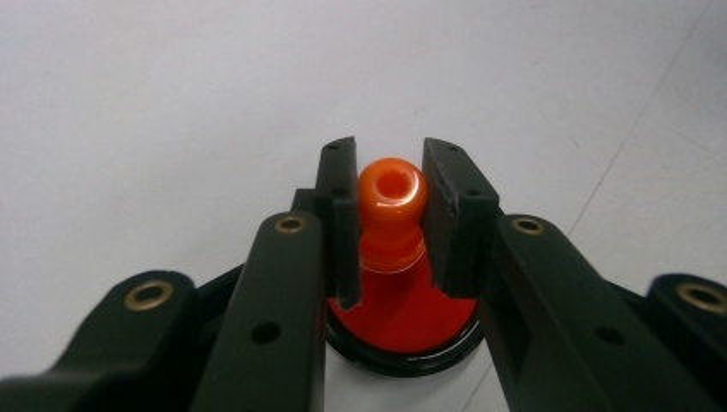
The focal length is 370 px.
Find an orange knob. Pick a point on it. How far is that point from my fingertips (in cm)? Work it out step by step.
Where the fingertips would meet: at (379, 190), depth ≈ 10.8 cm
Orange knob: at (391, 184), depth ≈ 10.2 cm
Forward = object depth - fingertip depth = 10.2 - 10.8 = -0.6 cm
Right of the fingertips ≈ 0.3 cm
Down from the fingertips ≈ -0.1 cm
Total distance = √(forward² + right² + down²) = √((-0.6)² + 0.3² + (-0.1)²) = 0.7 cm
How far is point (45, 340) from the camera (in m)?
0.118
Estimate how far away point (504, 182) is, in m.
0.165
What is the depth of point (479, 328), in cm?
11.8
